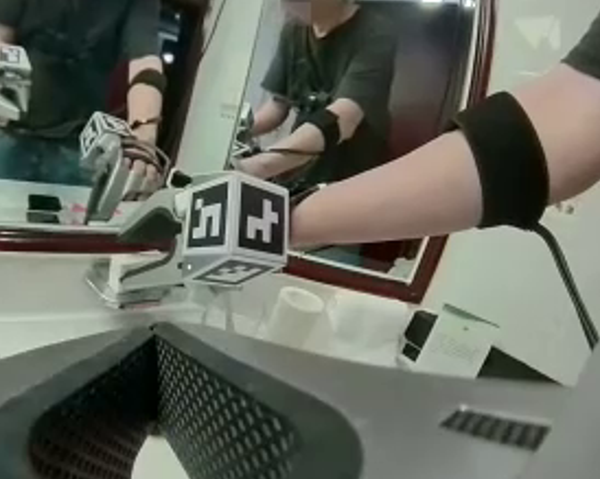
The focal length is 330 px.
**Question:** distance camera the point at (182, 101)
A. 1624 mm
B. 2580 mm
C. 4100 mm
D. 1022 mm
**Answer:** D

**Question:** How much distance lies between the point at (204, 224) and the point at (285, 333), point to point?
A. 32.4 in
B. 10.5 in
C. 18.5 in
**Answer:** B

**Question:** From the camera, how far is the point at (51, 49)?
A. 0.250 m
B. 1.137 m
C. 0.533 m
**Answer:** C

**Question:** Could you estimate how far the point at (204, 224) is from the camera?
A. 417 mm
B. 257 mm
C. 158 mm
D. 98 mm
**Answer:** B

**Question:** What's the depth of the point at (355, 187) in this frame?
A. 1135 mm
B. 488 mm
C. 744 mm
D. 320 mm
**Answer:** D

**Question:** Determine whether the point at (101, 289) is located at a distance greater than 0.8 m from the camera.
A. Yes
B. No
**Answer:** B

